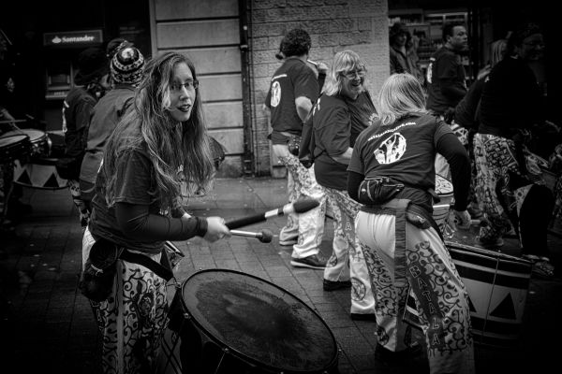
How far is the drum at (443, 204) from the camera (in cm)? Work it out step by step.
Opposite edges: (446, 178), (442, 233)
True span ≈ 34.2 cm
Apparent span = sqrt((446 - 442)^2 + (233 - 178)^2) = 55 px
Focal length ≈ 740 px
Distance from the camera = focal length * true span / apparent span = 740 * 34.2 / 55 = 460.1 cm
